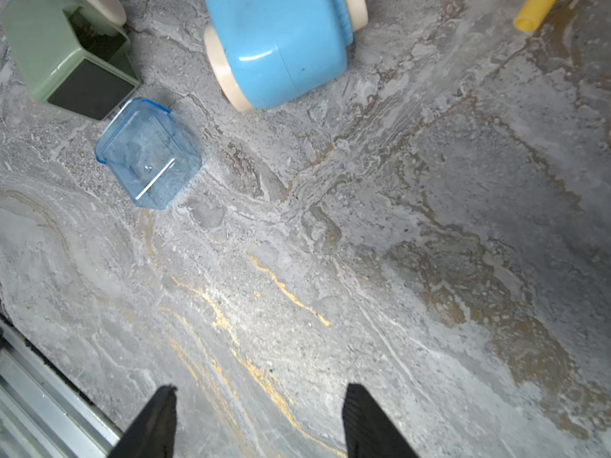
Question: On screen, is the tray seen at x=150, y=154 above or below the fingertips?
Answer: Above.

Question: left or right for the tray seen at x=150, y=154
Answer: Left.

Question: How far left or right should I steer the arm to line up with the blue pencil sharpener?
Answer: Right by 0.5 cm.

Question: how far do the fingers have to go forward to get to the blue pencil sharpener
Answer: Approximately 11.7 cm.

